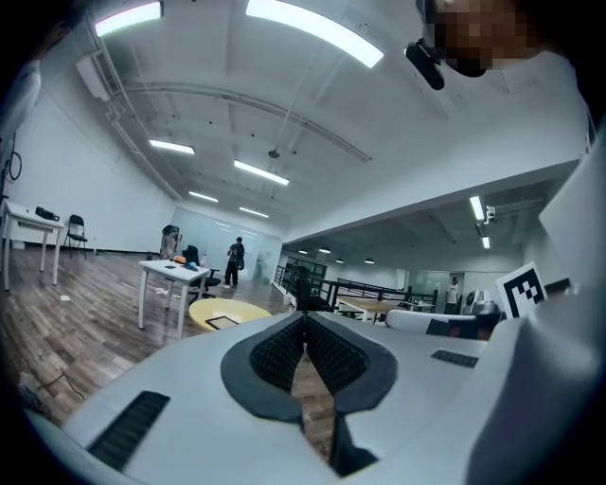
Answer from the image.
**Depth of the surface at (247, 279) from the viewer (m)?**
5.976

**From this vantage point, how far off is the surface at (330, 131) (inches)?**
84.8

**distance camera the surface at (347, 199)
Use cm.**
285.1

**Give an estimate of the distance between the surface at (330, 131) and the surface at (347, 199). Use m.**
1.359

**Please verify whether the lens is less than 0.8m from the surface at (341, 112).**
no

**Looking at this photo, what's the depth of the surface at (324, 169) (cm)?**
343.1

